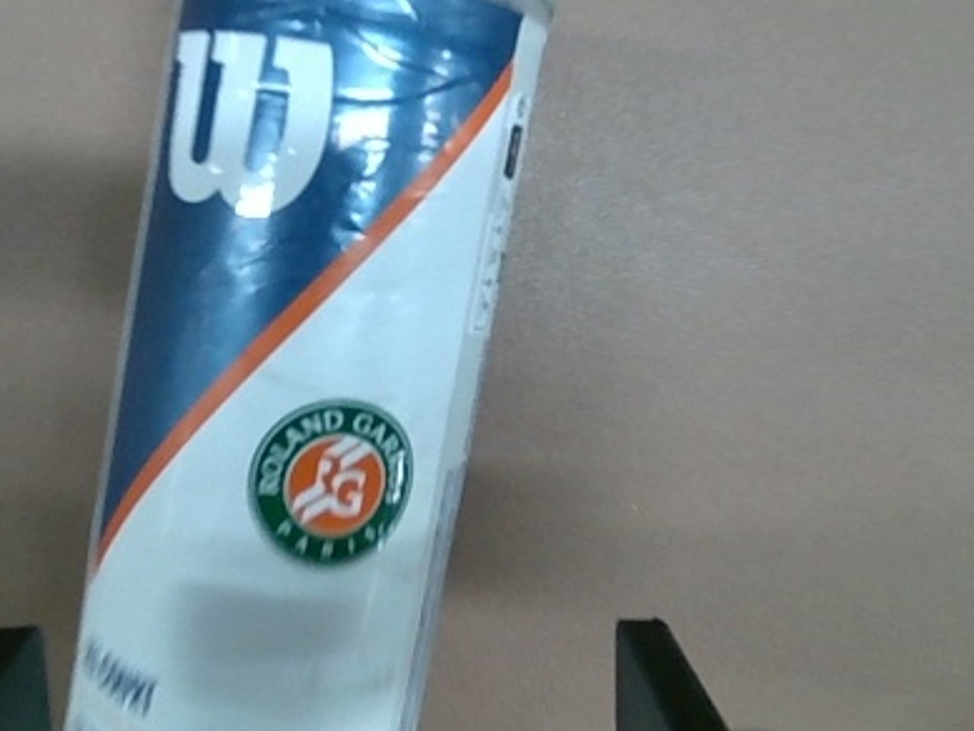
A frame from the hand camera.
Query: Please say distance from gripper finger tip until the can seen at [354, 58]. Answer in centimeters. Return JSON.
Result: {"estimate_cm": 9.7}
